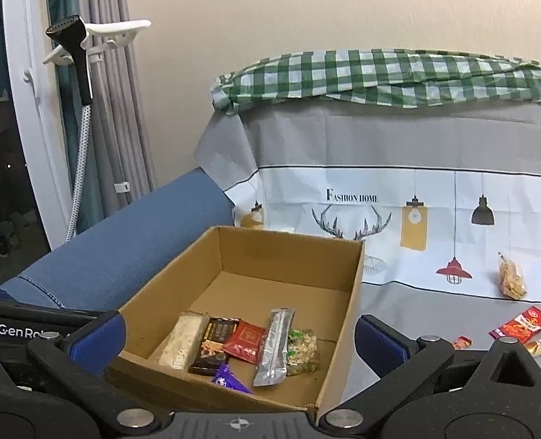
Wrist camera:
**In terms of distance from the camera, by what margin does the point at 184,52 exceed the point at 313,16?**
Approximately 169 millimetres.

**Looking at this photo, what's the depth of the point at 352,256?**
Approximately 565 millimetres.

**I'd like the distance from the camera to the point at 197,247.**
Approximately 590 millimetres.

